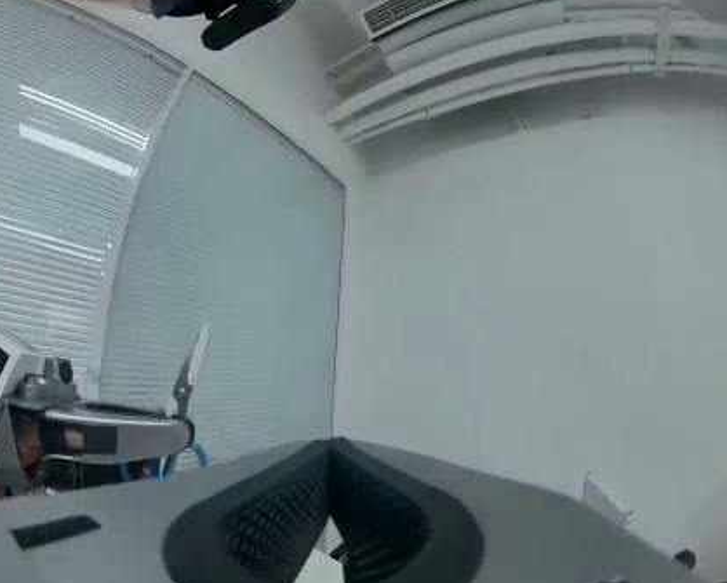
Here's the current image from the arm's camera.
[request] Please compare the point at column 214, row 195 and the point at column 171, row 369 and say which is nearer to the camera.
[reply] point at column 171, row 369
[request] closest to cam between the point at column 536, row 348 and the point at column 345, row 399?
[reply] point at column 536, row 348
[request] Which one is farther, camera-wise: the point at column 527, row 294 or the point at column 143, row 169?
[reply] point at column 527, row 294
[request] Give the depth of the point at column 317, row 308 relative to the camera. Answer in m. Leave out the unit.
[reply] 1.320
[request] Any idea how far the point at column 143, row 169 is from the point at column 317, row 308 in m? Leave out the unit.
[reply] 0.963
